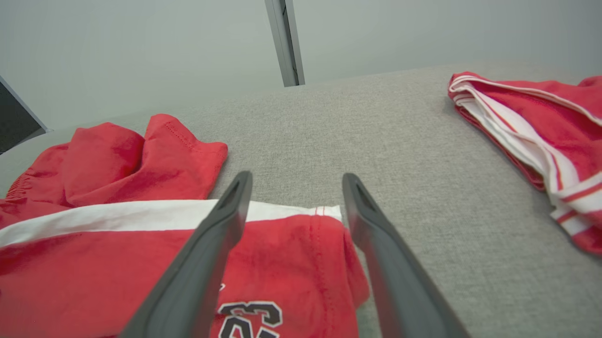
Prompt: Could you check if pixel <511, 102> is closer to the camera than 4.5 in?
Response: No

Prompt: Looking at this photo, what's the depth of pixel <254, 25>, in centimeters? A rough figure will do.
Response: About 59 cm

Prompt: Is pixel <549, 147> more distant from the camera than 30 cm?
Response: No

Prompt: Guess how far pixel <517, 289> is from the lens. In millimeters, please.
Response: About 114 mm

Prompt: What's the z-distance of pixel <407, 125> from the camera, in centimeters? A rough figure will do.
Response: About 23 cm

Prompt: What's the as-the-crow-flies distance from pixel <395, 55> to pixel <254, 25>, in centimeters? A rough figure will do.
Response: About 38 cm

